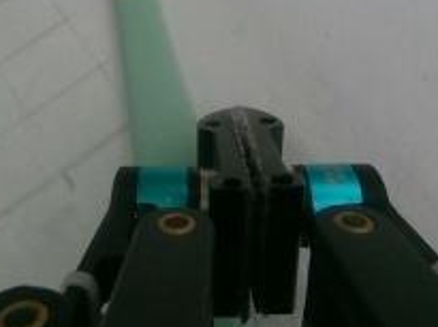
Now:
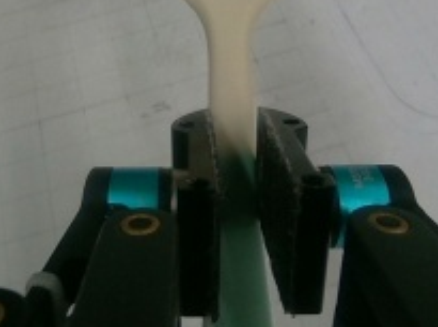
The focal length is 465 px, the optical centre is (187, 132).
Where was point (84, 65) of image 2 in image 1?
out of view
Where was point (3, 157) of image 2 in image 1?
out of view
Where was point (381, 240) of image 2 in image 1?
on the gripper
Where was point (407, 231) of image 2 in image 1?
on the gripper
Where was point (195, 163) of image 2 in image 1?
on the gripper
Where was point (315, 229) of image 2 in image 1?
on the gripper
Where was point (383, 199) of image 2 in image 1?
on the gripper
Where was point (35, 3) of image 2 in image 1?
out of view
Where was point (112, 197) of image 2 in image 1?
on the gripper
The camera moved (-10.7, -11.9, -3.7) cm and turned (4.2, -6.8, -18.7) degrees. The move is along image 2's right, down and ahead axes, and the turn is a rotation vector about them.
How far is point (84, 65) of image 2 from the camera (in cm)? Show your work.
Same point in image 1: out of view, so can't triangulate
Estimated depth: about 25.5 cm
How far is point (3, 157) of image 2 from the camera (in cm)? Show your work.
Same point in image 1: out of view, so can't triangulate
Estimated depth: about 23.6 cm
